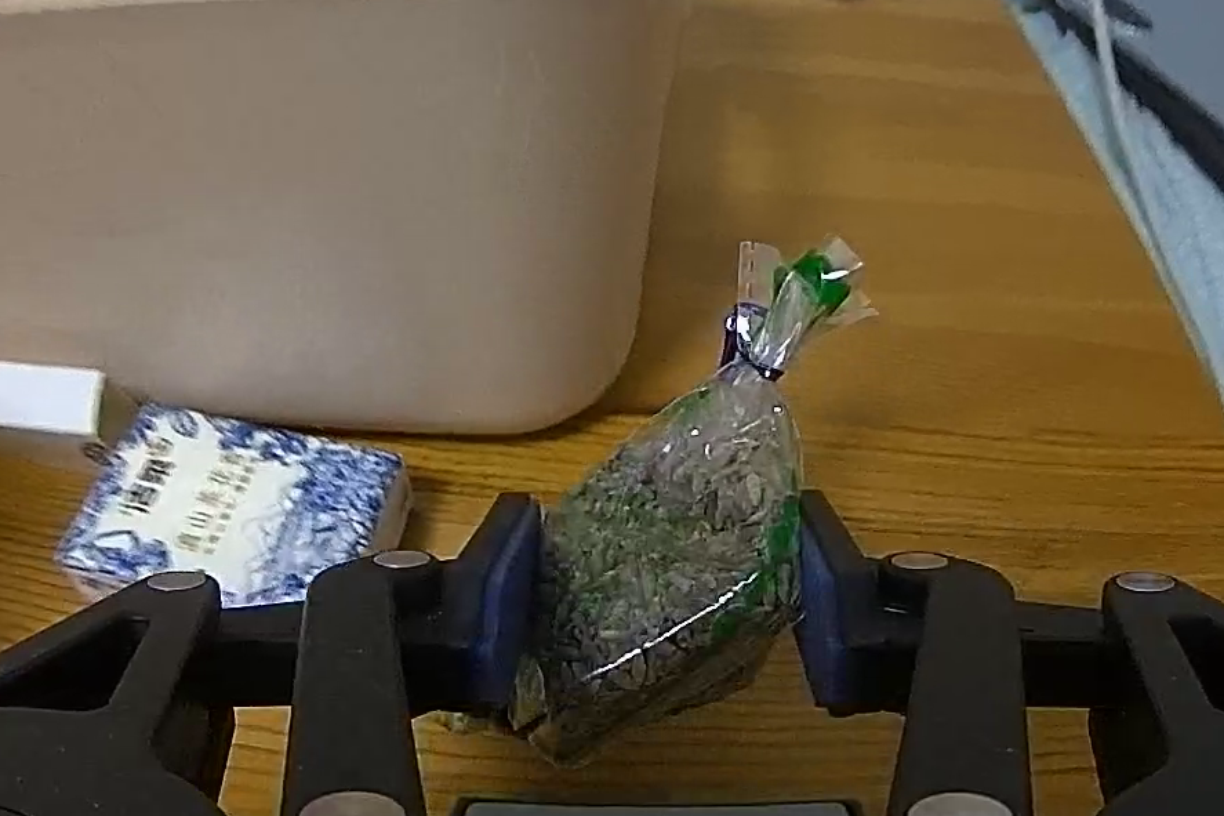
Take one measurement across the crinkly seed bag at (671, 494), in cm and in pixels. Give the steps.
Real span ≈ 2.9 cm
Opposite edges: (587, 476), (800, 522)
Apparent span = sqrt((800 - 587)^2 + (522 - 476)^2) = 218 px
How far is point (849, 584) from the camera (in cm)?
10.1
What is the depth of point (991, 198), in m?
0.325
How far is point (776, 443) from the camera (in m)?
0.136
